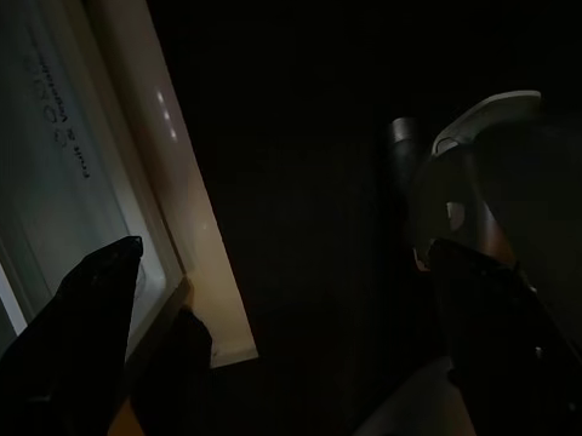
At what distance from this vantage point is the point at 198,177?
59.2 centimetres

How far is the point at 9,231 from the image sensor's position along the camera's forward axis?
1.129 feet

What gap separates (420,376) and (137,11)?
53.9 centimetres

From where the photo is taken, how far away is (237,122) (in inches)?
22.57

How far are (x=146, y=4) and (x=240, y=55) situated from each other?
0.12m

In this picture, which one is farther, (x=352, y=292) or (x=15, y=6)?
(x=352, y=292)

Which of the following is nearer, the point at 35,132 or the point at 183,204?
the point at 35,132

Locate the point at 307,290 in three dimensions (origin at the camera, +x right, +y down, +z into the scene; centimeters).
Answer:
(2.0, 8.9, 62.2)

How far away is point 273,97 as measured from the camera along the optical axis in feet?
1.85

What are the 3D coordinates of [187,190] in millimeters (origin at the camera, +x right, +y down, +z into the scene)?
(-127, -34, 595)

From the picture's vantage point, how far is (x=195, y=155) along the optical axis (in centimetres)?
58.5

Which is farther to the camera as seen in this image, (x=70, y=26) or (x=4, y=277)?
(x=70, y=26)

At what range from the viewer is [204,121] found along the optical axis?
1.883ft

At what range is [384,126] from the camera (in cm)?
56.3

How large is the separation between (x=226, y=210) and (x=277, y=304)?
13.7cm

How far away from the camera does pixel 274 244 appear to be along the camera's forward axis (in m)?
0.61

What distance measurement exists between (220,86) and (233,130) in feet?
0.17

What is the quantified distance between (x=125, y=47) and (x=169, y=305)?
0.964ft

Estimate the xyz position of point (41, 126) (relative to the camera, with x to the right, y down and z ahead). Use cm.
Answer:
(-22.4, -8.2, 42.6)

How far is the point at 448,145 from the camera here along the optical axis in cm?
27.9

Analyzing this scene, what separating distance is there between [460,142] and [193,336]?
485 mm
